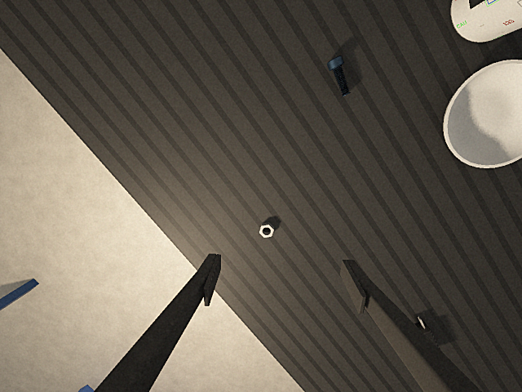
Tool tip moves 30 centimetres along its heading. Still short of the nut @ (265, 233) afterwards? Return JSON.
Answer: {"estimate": false}
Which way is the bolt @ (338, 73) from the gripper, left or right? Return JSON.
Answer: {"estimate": "right"}
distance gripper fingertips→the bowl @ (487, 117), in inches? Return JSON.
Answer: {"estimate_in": 11.0}
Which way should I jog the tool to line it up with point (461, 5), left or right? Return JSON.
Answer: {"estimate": "right"}
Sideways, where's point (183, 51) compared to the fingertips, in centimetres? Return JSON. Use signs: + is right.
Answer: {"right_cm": -9.9}
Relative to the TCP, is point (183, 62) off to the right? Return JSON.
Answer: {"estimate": false}
